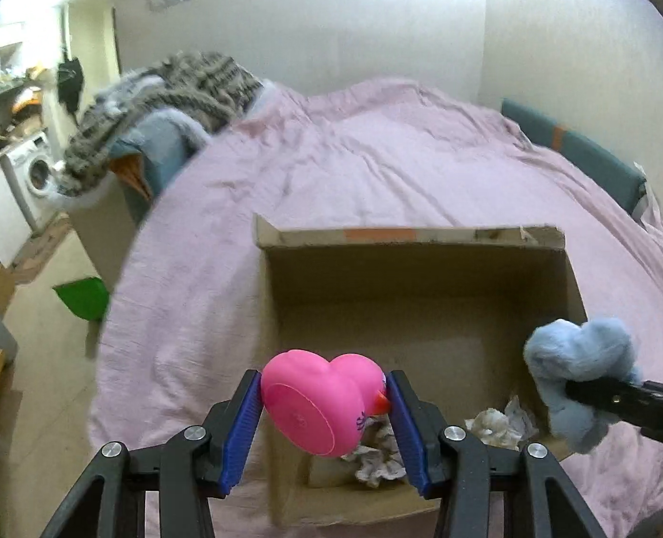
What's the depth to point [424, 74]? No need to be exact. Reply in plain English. Looking through the camera, point [424, 74] is about 143 cm away.
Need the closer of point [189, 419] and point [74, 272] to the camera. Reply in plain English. Between point [189, 419] and point [74, 272], the one that comes first in depth is point [189, 419].
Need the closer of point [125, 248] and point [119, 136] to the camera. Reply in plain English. Of the two, point [125, 248] and point [119, 136], the one nearest the camera is point [119, 136].
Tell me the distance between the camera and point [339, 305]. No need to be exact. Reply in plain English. The camera depth at point [339, 305] is 30 cm.
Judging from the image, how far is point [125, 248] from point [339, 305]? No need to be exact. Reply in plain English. The distance separating point [125, 248] and point [339, 305] is roughly 69 cm.
